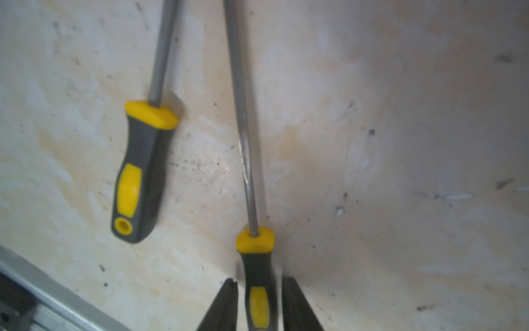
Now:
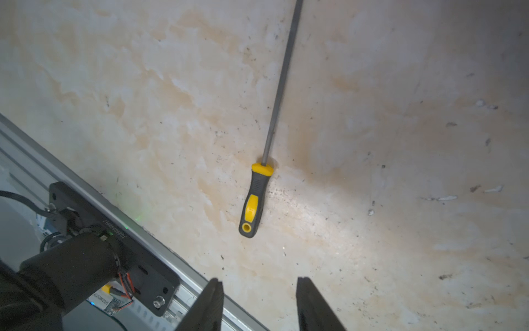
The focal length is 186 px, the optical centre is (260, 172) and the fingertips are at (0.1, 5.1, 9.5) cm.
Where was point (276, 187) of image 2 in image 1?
[185, 155]
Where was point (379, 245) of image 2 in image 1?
[344, 261]
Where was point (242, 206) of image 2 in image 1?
[114, 186]
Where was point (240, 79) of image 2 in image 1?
out of view
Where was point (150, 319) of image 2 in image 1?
out of view
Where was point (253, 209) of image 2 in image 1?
[133, 192]
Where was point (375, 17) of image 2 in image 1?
out of view
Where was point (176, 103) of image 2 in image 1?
out of view
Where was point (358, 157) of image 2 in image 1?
[330, 111]
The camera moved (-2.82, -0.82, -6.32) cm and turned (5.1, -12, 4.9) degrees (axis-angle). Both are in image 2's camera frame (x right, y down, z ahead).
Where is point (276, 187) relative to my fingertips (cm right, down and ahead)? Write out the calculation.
Match in image 1: (185, 155)
Lens distortion: small
Corrected for the turn = (185, 155) rotated by (-5.1, 12, -4.9) degrees = (227, 177)
Shift in x = 227 - 276 = -49 px
Pixels from centre = 227 - 260 = -33 px
Depth = (focal length * move right - pixels from centre * move ahead) / shift = (186 * (-2.82) - (-33) * (-6.32)) / (-49) = (-524.52 - 208.56) / (-49) = -733.08 / (-49) = 15.0 cm
Right of the camera = (x - centre x) * depth / focal length = (276 - 260) * 15.0 / 186 = 1.3 cm
Down from the camera = (y - centre y) * depth / focal length = (187 - 172) * 15.0 / 186 = 1.2 cm
Offset = (right, down, depth) - fingertips = (1.3, 1.2, 15.0) - (0.1, 5.1, 9.5) = (1.2, -3.9, 5.5) cm
Between the fingers? no
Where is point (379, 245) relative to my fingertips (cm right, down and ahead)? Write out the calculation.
Match in image 1: (344, 261)
Lens distortion: small
Corrected for the turn = (344, 261) rotated by (-5.1, 12, -4.9) degrees = (413, 286)
Shift in y = 286 - 245 = 41 px
Pixels from centre = 286 - 172 = 114 px
Depth = (focal length * move down - pixels from centre * move ahead) / shift = (186 * (-0.82) - 114 * (-6.32)) / 41 = (-152.52 - (-720.48)) / 41 = 567.96 / 41 = 13.9 cm
Right of the camera: about 9.0 cm
Down from the camera: about 5.0 cm
Offset = (right, down, depth) - fingertips = (9.0, 5.0, 13.9) - (0.1, 5.1, 9.5) = (8.9, -0.1, 4.4) cm
Between the fingers? no
